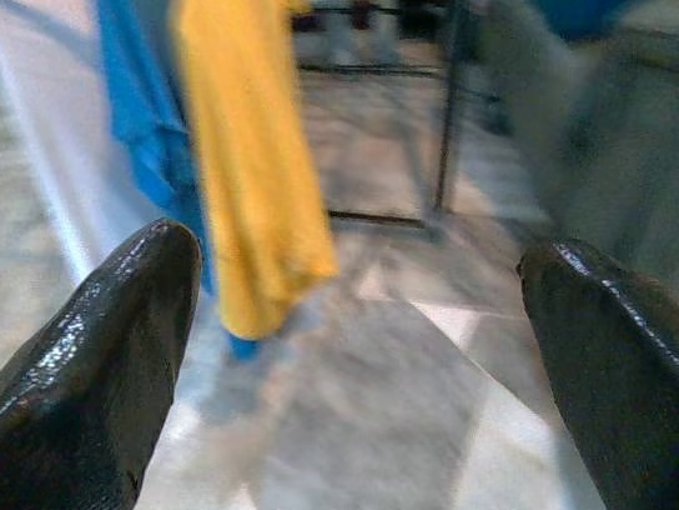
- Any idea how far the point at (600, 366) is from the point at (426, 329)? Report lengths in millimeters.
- 898 millimetres.
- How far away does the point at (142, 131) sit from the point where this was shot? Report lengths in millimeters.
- 510 millimetres.
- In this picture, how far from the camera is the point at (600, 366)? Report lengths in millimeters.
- 78 millimetres.
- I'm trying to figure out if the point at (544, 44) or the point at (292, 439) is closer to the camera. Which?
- The point at (292, 439).
